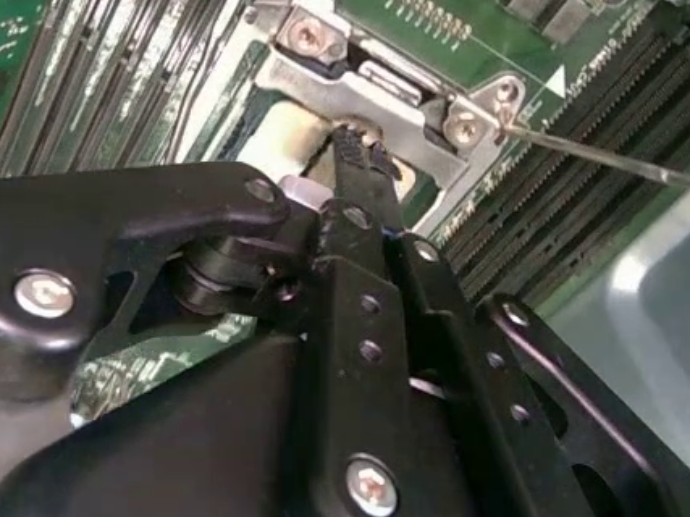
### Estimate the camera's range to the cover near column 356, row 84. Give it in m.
0.150 meters

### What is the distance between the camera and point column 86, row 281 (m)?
0.072 meters

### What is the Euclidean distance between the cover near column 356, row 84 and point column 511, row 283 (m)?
0.083 meters

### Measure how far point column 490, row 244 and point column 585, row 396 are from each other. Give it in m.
0.083 meters

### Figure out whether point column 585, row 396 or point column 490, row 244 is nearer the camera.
point column 585, row 396

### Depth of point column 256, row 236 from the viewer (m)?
0.106 meters

